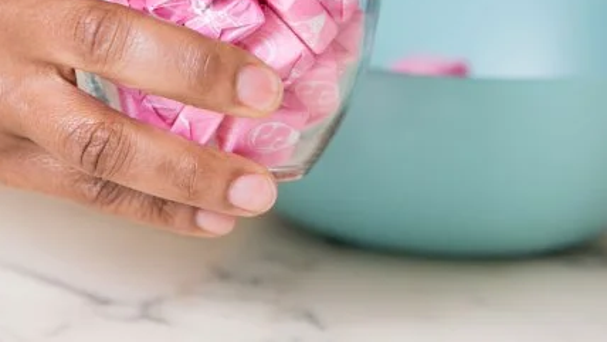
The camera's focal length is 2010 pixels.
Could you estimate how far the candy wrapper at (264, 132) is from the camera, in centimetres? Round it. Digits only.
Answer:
59
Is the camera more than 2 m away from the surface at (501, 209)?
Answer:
no
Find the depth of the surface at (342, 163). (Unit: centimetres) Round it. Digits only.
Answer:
66
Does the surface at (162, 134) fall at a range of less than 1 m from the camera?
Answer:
yes
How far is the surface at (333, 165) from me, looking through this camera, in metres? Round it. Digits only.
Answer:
0.66
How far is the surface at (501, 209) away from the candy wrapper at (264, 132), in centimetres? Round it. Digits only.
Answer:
11
